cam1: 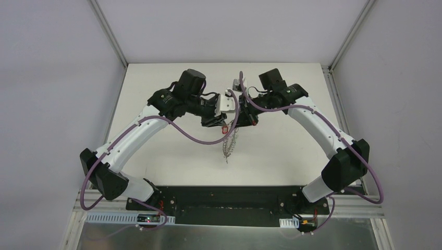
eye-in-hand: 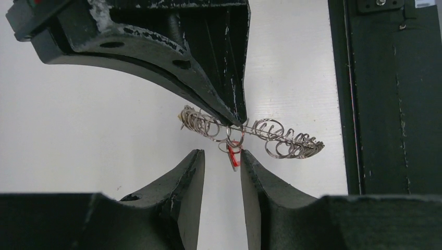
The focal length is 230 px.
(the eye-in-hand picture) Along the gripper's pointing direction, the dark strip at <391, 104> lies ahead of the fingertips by 17.9 centimetres.
